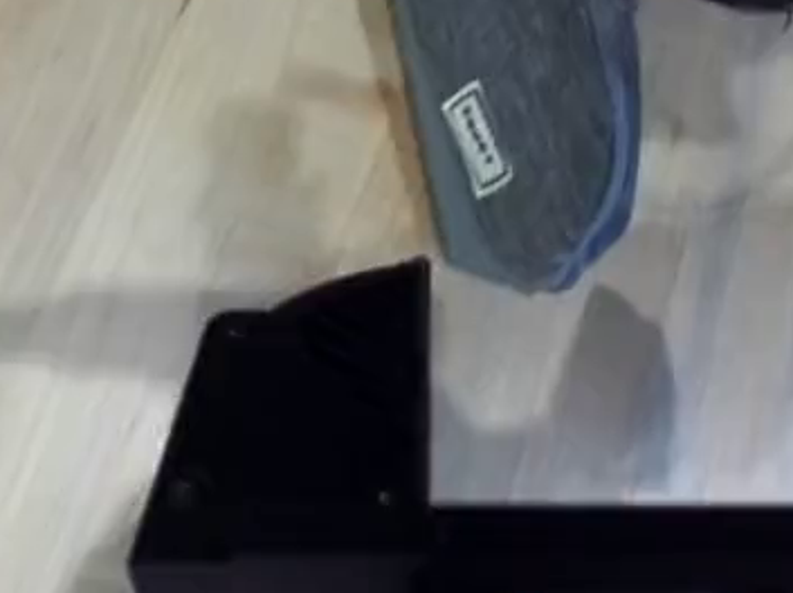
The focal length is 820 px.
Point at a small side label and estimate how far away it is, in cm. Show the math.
Position in the image: (468, 115)
Opposite edges: (460, 93), (496, 192)
Span in the image = √((496 - 460)² + (192 - 93)²) = 105 px
True span ≈ 3.8 cm
Distance from the camera = focal length · true span / span in the image = 820 · 3.8 / 105 = 29.7 cm
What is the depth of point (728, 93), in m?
0.37
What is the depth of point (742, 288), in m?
0.35
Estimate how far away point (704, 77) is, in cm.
36.9
